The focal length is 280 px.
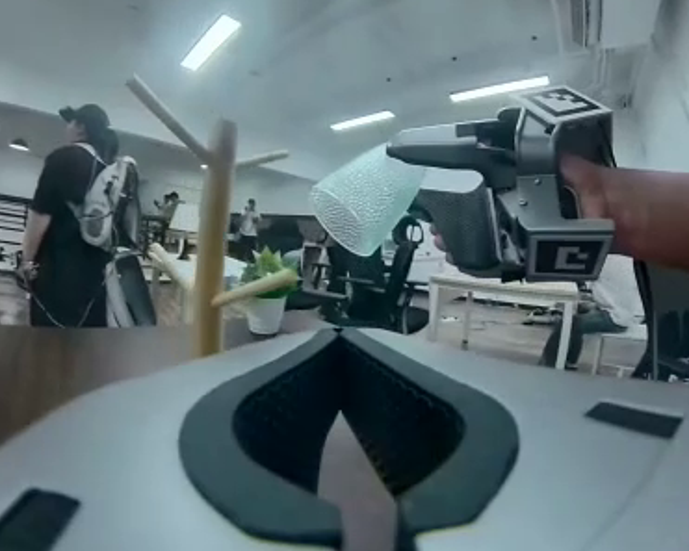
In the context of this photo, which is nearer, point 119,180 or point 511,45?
point 119,180

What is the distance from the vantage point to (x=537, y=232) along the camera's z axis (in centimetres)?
16.1

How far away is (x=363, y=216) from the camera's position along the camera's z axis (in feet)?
0.734

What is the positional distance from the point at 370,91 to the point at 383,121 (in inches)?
44.97

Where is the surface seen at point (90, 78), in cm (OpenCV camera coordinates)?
(-344.8, -236.3, 226.8)

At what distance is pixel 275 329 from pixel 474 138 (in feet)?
2.192

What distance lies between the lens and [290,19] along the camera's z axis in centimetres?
234.1

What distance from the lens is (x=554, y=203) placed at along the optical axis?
160mm

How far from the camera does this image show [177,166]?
4780mm

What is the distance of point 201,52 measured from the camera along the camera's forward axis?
2.071 m

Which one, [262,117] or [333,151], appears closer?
[262,117]

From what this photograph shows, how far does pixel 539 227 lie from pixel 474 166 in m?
0.076

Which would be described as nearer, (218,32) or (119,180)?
(119,180)

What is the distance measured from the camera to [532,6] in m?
1.690

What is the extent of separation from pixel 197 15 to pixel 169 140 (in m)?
1.859

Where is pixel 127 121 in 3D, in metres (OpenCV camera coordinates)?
(-3.078, -1.967, 2.869)

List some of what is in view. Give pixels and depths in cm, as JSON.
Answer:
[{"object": "tree", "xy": [214, 229], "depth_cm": 17.5}, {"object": "cup", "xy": [364, 199], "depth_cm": 22.3}]

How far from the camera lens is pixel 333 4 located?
6.853 ft
